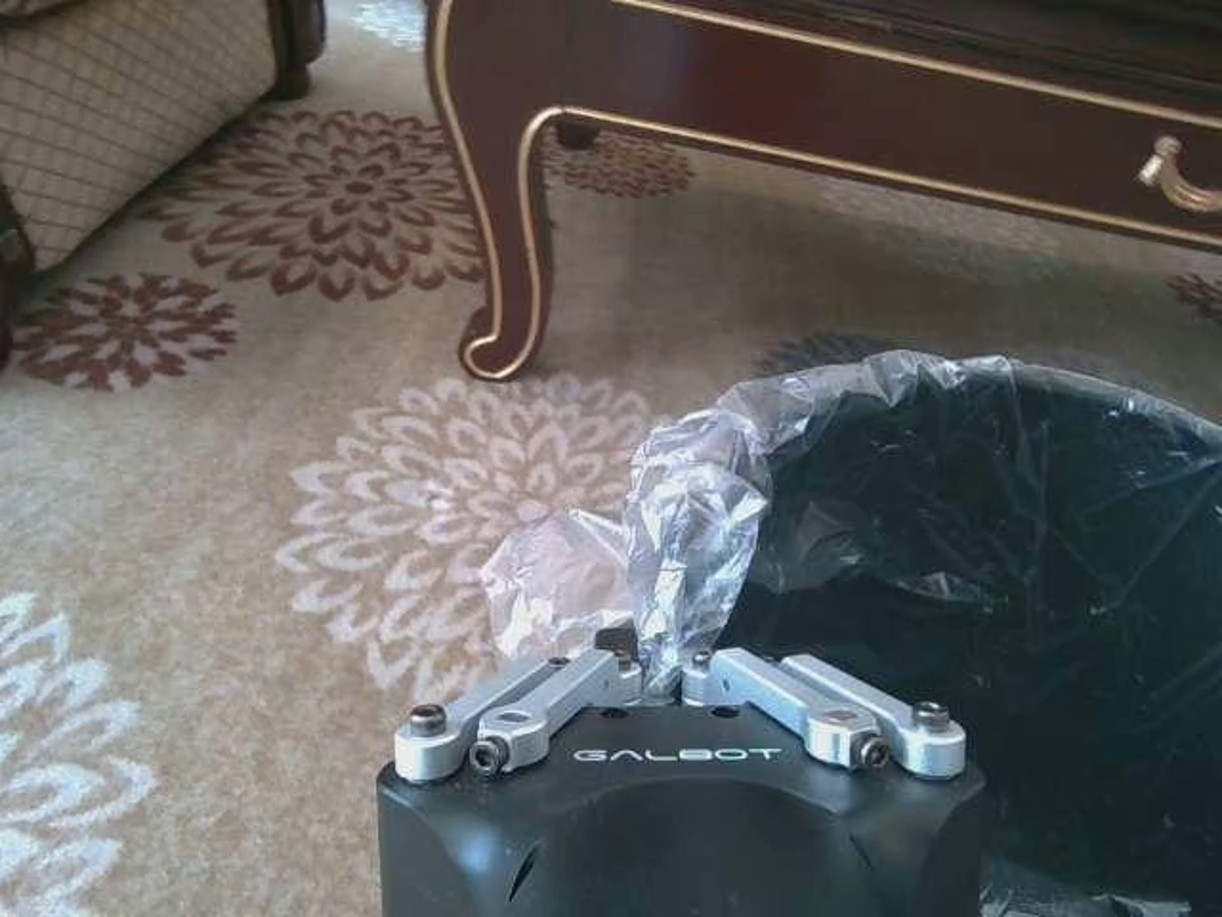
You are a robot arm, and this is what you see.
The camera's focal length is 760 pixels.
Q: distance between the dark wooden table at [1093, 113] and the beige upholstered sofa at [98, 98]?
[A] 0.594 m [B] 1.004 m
[B] 1.004 m
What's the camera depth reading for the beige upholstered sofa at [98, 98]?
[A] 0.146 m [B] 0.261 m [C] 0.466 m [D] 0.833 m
[D] 0.833 m
